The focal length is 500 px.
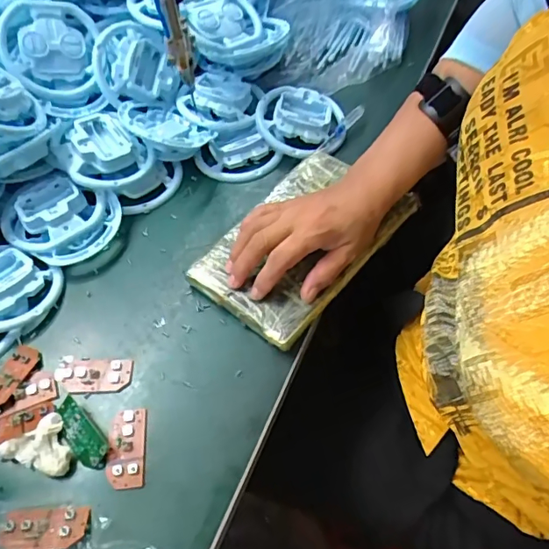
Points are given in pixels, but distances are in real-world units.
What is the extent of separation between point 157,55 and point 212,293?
302 millimetres

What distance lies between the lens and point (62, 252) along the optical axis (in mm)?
493

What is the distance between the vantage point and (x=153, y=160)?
21.42 inches

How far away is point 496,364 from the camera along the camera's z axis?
24.1 centimetres

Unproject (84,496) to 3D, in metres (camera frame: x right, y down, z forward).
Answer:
(-0.144, 0.169, 0.381)

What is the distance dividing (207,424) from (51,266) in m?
0.223

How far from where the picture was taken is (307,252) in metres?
0.421

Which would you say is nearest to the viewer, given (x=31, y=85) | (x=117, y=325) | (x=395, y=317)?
(x=117, y=325)

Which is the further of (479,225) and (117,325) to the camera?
(117,325)

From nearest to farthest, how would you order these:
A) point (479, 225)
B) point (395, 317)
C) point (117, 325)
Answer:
point (479, 225) < point (117, 325) < point (395, 317)

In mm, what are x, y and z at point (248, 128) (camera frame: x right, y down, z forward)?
(-30, -167, 574)

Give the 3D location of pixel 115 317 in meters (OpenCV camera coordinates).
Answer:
(-0.149, 0.040, 0.469)

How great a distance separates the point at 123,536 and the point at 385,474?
237 millimetres

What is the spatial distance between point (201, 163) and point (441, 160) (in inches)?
10.30

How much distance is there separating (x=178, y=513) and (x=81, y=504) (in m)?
0.074

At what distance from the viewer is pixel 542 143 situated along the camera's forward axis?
258mm

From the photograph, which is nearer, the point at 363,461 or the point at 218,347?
the point at 218,347

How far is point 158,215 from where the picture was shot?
53.9cm

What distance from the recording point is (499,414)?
0.783ft

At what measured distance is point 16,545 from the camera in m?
0.357

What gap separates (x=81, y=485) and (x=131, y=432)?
0.167ft

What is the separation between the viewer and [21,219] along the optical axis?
497 millimetres

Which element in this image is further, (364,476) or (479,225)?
(364,476)
